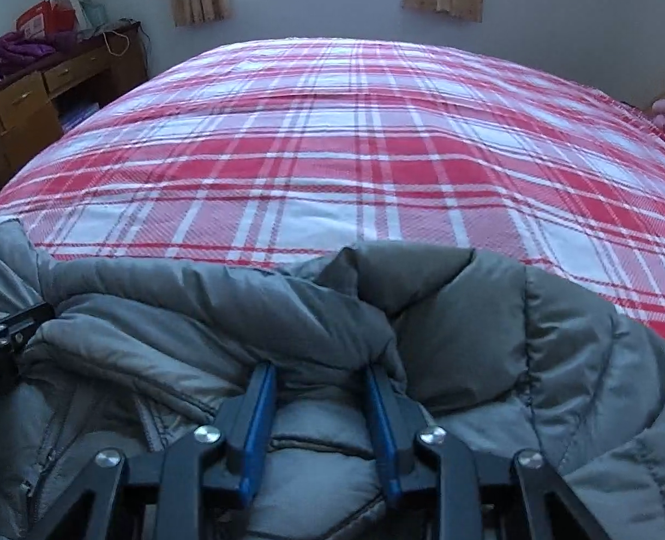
What's the straight distance from the surface at [121, 334] over to the surface at [291, 430], in inches? Just the number. Answer: 3.0
What's the straight distance from the surface at [579, 311] over to the surface at [531, 115], in inches? Just the number. Answer: 14.8
What's the straight distance from the surface at [294, 65] over to the surface at [128, 346], in inches? Just the number. Answer: 21.5
Between the surface at [531, 115] and the surface at [226, 293], what's closest to the camera? Answer: surface at [226, 293]
